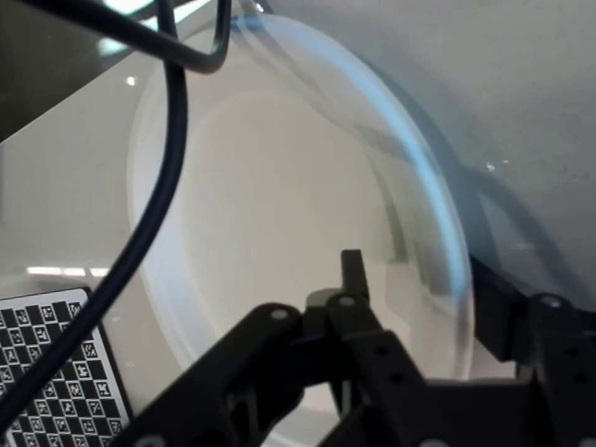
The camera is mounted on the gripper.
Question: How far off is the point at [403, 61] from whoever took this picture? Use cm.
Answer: About 16.0cm.

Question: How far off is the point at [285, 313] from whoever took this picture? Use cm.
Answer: About 12.1cm.

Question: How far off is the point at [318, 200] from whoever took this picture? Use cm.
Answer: About 20.4cm.

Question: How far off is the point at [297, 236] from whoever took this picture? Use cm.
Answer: About 22.0cm.

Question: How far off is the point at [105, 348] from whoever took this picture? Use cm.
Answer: About 44.4cm.

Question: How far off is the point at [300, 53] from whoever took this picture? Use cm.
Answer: About 17.9cm.

